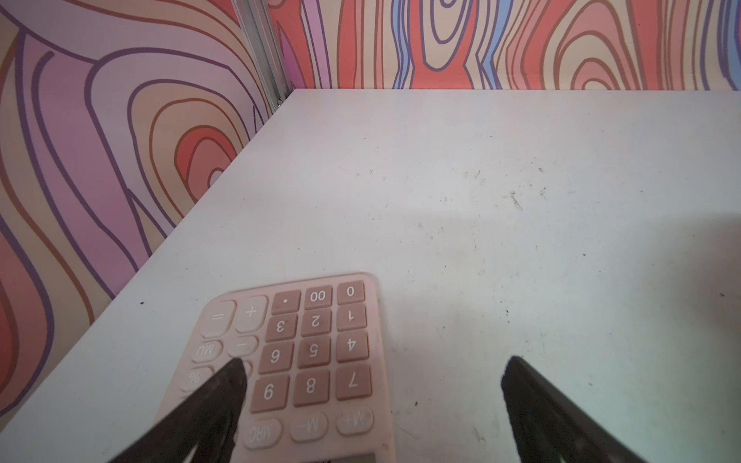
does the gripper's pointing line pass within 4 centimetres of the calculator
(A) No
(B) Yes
(A)
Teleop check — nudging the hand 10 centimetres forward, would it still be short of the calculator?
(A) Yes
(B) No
(B)
